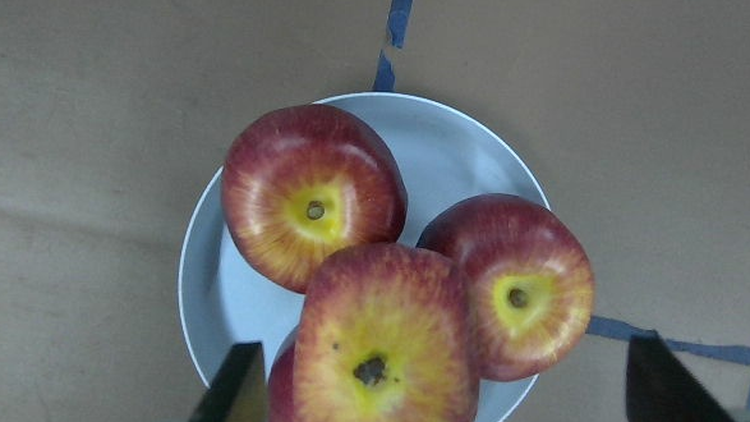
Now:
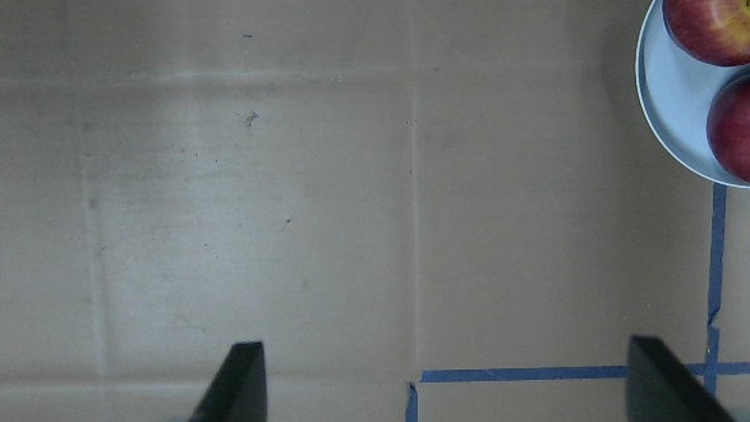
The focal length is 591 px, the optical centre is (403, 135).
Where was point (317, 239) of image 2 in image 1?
out of view
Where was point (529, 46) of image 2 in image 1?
[58, 177]
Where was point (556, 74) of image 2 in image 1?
[90, 228]
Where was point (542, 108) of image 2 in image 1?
[58, 272]
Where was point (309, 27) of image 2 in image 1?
out of view
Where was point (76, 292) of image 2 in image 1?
out of view
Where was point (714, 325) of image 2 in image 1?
out of view
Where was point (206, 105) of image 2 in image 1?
out of view
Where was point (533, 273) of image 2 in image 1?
out of view
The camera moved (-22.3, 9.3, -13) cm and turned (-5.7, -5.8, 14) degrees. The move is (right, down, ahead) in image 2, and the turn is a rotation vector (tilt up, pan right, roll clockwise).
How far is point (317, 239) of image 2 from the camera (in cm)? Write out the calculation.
Match in image 1: out of view, so can't triangulate
Estimated depth ≈ 45.1 cm
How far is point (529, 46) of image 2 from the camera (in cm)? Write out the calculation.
Match in image 1: (58, 177)
Lens distortion: small
With the camera's turn undone = (58, 177) rotated by (5.7, 5.8, -14) degrees = (148, 188)
Disparity in x = 148 − 529 = -381 px
Pixels from centre = 148 − 403 = -255 px
Depth = (focal length × move right − pixels from centre × move ahead) / disparity = (591 × (-22.3) − (-255) × (-13)) / (-381) = (-13179.3 − 3315) / (-381) = -16494.3 / (-381) = 43.3 cm
